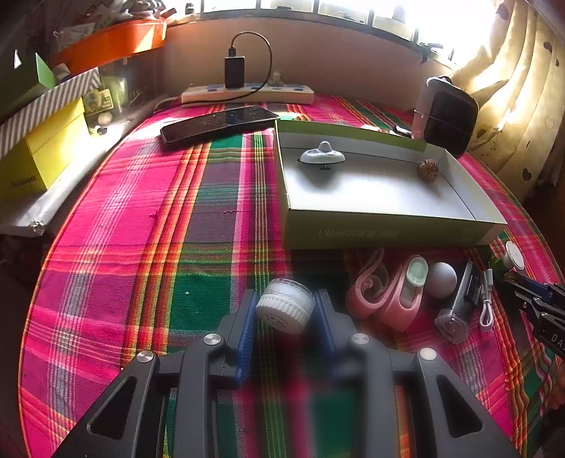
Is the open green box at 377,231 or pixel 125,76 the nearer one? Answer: The open green box at 377,231
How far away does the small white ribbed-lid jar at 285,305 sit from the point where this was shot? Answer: 98 mm
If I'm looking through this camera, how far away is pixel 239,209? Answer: 175 mm
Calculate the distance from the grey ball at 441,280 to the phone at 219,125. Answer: 286 mm
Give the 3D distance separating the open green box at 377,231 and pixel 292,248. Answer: 57 mm
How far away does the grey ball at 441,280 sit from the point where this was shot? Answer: 121 mm
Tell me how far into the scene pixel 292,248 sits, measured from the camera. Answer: 148 mm
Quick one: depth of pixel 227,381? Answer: 62 mm
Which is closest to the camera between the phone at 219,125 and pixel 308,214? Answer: Pixel 308,214
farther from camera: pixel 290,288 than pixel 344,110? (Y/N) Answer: N
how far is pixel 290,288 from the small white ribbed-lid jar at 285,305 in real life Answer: 11 mm
